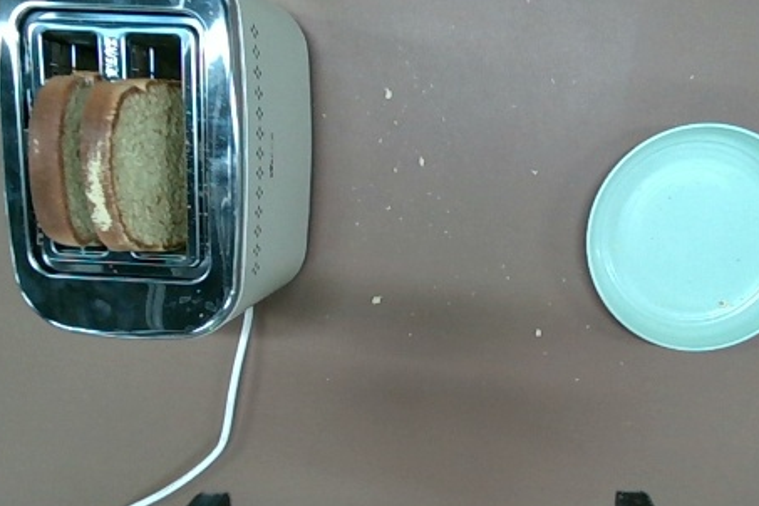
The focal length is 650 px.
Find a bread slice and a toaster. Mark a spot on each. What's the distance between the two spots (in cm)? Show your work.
Bread slice: at (134, 118), depth ≈ 37.5 cm
Toaster: at (119, 5), depth ≈ 38.3 cm
Offset in the image plane ≈ 7.0 cm
Depth offset = 38.3 - 37.5 = 0.8 cm
Straight-line distance = sqrt(offset in the image plane^2 + depth offset^2) = sqrt(7.0^2 + 0.8^2) = 7.0 cm
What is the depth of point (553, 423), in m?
0.610
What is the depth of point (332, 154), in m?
0.575
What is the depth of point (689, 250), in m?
0.569
